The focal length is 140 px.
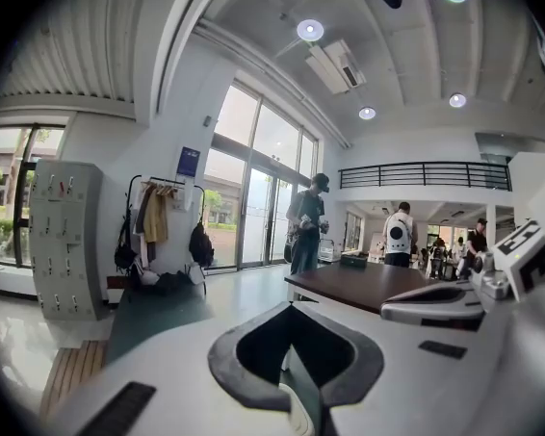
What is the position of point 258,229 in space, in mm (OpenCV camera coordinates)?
(-341, 280, 3526)

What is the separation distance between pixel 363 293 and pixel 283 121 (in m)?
4.660

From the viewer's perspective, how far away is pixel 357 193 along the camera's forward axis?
15.717ft

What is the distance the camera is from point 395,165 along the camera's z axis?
3896mm

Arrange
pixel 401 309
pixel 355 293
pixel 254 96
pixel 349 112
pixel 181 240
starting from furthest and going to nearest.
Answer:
pixel 349 112
pixel 254 96
pixel 181 240
pixel 355 293
pixel 401 309

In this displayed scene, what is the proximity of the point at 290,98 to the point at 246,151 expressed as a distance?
2185 millimetres

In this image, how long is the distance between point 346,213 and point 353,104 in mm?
4268

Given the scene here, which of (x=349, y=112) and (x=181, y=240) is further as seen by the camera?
(x=349, y=112)

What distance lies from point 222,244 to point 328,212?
3685 mm

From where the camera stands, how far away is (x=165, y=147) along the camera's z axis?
6.367 ft

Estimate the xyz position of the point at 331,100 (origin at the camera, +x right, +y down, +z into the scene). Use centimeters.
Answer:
(182.0, -392.8, 385.9)

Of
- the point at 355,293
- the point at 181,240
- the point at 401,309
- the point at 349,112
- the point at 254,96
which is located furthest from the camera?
the point at 349,112

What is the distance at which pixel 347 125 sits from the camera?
15.854 ft

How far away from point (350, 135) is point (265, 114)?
12.751 ft

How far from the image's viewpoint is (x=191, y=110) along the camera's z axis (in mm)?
2122

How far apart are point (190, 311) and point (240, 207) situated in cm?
219.7

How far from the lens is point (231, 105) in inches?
111.90

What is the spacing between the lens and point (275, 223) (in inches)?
150.67

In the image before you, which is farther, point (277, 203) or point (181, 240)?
point (277, 203)

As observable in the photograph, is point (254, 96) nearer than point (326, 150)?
Yes

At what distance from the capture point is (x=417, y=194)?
129.50 inches

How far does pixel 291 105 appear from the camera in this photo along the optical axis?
355.8 cm

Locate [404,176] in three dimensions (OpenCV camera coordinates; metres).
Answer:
(4.367, -1.499, 3.657)
